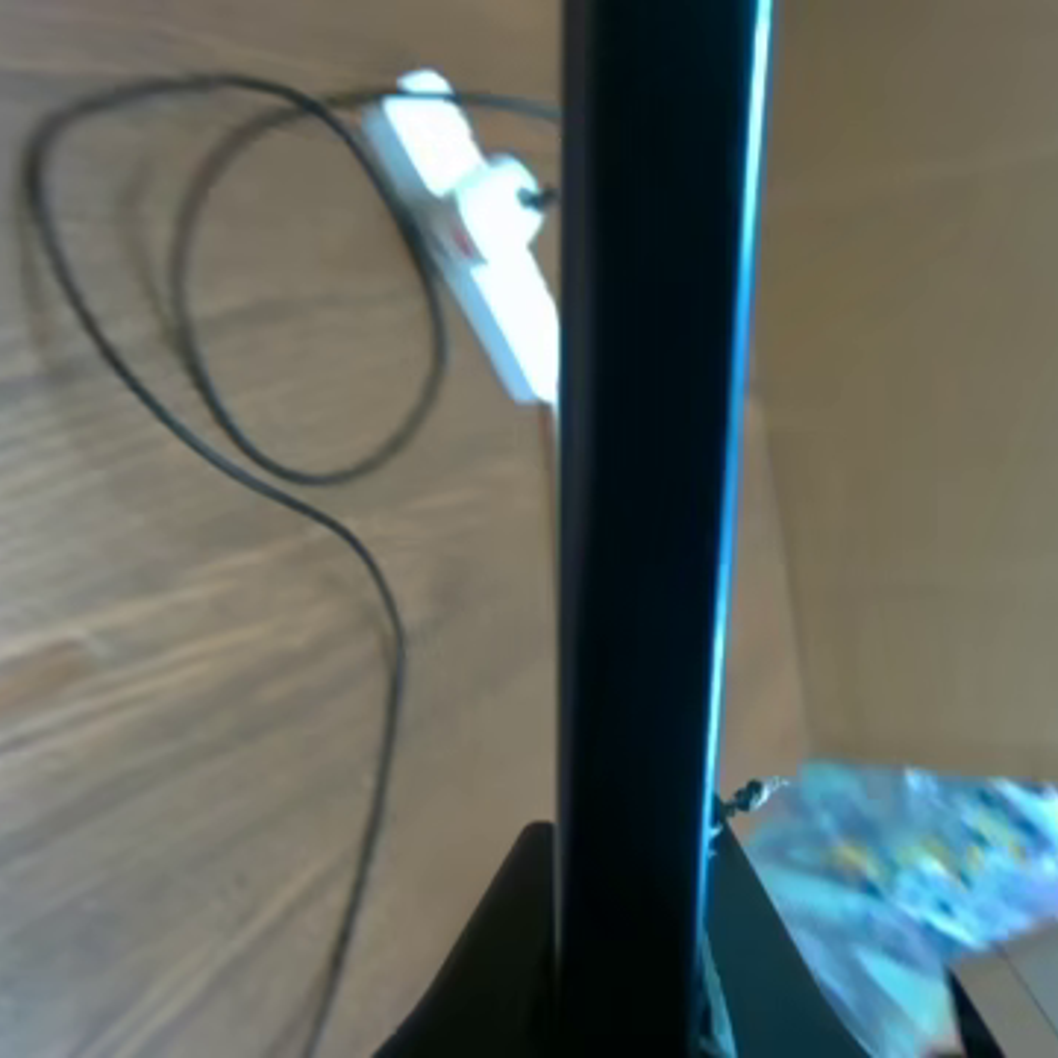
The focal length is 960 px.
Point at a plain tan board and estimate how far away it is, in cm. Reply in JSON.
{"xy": [1006, 324], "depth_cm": 87.4}
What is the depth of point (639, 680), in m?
0.06
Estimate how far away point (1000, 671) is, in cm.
95.1
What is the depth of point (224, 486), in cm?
45.4
